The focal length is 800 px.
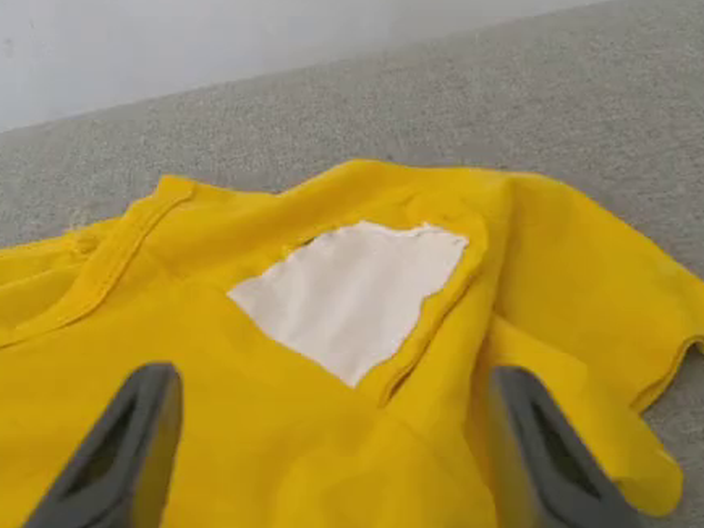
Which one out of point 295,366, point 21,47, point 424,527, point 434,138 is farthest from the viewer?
point 21,47

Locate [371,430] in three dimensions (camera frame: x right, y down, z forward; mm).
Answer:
(5, 40, 192)

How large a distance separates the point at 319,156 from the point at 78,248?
101mm

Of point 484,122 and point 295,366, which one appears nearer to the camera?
point 295,366

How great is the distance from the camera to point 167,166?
32.7 cm

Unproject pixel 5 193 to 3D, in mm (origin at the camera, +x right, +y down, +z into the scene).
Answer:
(-145, -30, 332)

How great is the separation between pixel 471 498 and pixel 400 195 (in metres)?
0.110

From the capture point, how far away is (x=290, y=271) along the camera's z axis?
24.7cm

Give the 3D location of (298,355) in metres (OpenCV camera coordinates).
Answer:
(-0.015, 0.025, 0.219)

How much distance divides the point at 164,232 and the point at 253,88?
143mm

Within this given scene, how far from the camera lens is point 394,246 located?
0.241 m

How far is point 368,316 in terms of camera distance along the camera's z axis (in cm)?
22.2

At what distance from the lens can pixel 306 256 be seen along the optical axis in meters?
0.249

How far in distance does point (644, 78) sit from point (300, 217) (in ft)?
0.549

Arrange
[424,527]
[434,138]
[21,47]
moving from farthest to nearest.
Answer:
[21,47]
[434,138]
[424,527]

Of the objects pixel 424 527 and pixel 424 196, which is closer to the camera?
pixel 424 527

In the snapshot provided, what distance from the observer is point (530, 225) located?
9.37 inches

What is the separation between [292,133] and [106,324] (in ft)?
0.423

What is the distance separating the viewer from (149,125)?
36.5 cm

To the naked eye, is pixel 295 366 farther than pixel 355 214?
No

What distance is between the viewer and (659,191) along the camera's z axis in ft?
0.884

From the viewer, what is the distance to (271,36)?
0.505 m

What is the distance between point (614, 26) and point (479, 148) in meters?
0.131
